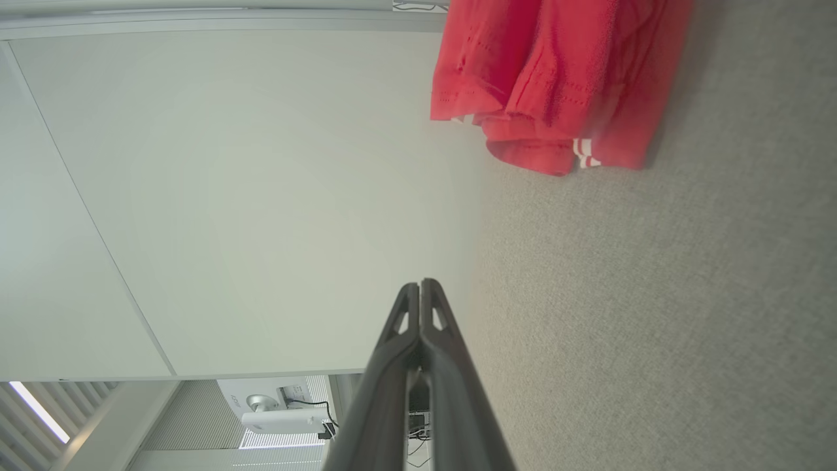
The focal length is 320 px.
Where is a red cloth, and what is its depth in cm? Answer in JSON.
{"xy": [556, 67], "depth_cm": 14.1}
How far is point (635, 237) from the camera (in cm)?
16.3
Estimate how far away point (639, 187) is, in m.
0.16
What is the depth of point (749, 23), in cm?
10.9
